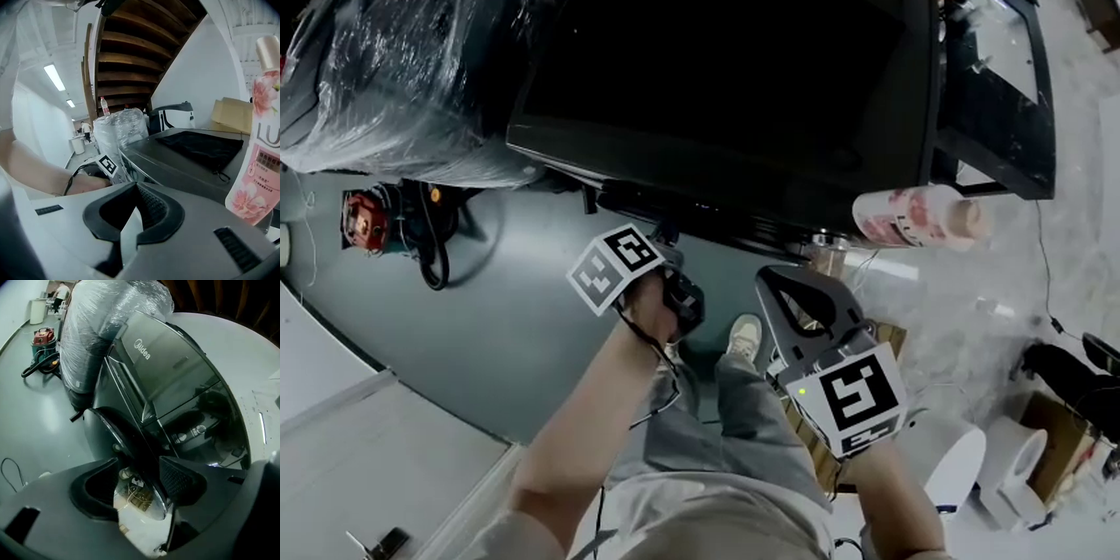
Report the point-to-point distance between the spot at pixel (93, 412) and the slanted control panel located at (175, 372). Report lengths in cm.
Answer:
21.6
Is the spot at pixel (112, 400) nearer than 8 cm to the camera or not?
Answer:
no
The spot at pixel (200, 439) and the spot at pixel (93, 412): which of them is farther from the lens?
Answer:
spot at pixel (93, 412)
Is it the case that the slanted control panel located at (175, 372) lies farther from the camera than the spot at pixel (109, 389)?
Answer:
no
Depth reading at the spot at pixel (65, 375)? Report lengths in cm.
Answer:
46.4
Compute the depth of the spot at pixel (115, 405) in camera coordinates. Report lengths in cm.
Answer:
19.0
